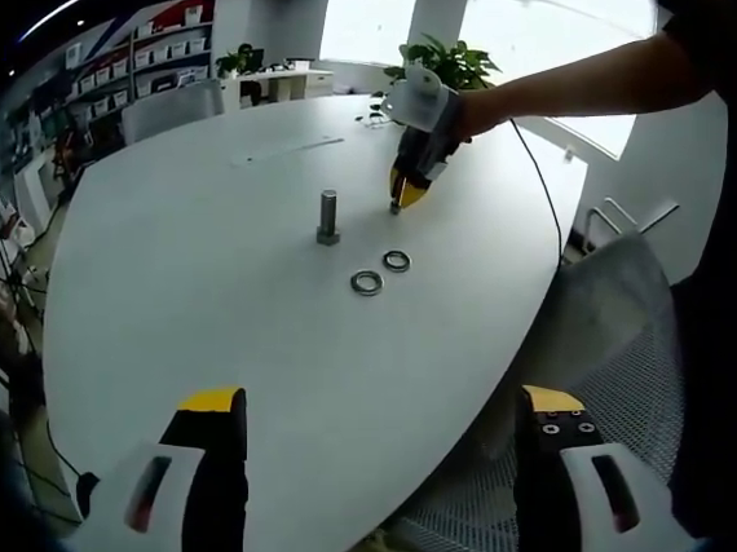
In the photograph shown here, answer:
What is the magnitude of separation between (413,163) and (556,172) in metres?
0.855

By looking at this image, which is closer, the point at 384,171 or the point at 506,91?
the point at 506,91

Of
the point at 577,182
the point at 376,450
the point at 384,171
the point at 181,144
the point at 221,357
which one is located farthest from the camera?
the point at 577,182

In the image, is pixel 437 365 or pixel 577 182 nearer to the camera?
pixel 437 365

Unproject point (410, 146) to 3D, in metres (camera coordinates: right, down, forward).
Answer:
(0.060, -0.185, 0.359)

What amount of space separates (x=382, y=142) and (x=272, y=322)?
23.01 inches

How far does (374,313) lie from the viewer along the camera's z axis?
0.895ft

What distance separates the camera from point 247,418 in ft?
0.595

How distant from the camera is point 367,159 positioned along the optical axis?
1.830 feet

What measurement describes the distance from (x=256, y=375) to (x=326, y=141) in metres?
0.589

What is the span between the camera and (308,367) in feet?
0.730

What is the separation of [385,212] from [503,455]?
35.2 centimetres

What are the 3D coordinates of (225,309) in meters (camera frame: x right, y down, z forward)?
(-0.145, 0.034, 0.250)

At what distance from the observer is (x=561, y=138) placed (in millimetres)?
1670

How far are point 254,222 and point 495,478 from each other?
40.4 centimetres

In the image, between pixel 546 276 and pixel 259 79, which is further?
pixel 259 79

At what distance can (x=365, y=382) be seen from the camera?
0.220m

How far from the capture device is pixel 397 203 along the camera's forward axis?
1.318 ft

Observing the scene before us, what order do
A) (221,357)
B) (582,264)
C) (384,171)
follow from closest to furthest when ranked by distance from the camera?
(221,357) → (582,264) → (384,171)

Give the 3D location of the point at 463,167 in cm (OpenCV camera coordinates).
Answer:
(23.6, -27.1, 61.8)

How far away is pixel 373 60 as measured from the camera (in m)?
2.615

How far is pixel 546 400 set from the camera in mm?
86

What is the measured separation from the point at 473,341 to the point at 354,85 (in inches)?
144.92
